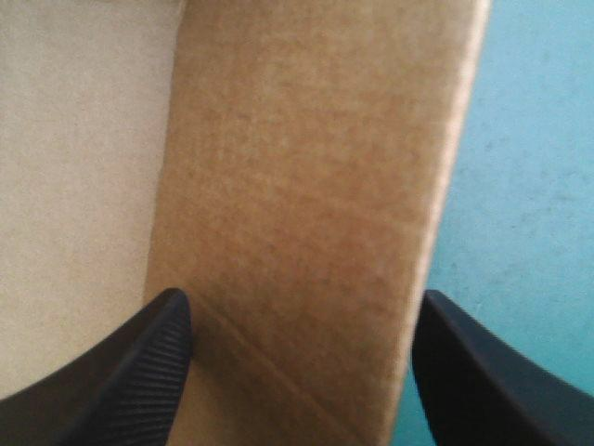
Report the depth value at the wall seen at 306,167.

Approximately 96 mm

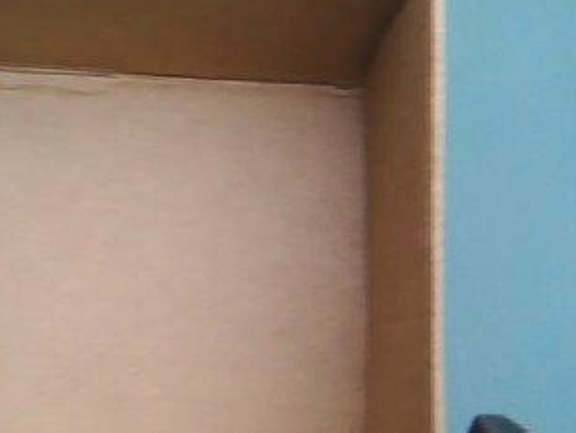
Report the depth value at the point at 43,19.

Approximately 295 mm

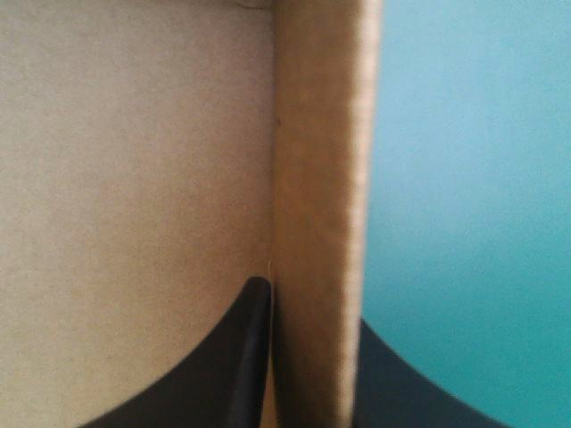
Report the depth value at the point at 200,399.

Approximately 66 mm

